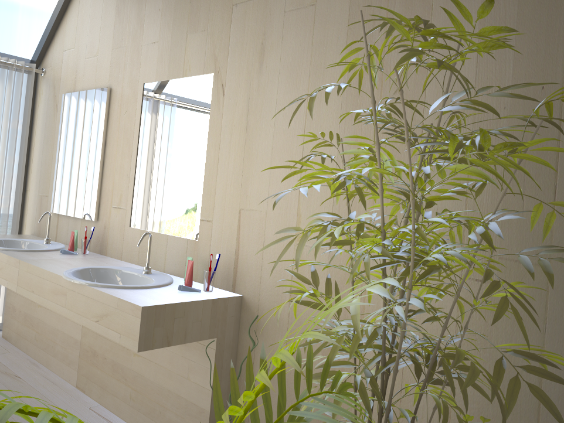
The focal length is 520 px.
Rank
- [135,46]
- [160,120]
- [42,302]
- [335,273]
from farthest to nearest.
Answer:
1. [135,46]
2. [160,120]
3. [42,302]
4. [335,273]

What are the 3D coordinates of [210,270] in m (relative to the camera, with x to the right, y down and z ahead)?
(-0.33, 0.27, 2.42)

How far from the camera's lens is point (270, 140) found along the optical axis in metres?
2.33

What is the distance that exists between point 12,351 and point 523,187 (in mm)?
3519

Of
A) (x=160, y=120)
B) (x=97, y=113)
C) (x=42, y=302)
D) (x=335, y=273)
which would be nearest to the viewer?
(x=335, y=273)

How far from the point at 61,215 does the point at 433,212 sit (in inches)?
111

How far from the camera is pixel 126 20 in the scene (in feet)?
10.6

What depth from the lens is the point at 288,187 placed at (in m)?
2.25

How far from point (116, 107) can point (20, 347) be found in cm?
187

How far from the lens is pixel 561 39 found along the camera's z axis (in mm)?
1530

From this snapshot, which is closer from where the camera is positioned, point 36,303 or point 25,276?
point 25,276

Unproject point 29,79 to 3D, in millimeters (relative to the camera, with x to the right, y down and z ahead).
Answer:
(-1972, -1030, 3987)

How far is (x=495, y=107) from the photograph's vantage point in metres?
1.66

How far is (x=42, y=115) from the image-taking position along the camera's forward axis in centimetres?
403

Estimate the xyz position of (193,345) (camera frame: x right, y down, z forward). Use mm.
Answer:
(-406, 614, 2428)

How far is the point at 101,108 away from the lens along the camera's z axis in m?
3.35

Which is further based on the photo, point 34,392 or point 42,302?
point 34,392

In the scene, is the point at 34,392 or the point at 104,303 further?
the point at 34,392

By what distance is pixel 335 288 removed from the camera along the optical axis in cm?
141

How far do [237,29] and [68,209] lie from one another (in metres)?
1.87

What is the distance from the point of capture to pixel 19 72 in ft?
12.9

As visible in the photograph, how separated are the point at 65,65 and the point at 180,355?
2.47 metres

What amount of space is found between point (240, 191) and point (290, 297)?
22.2 inches
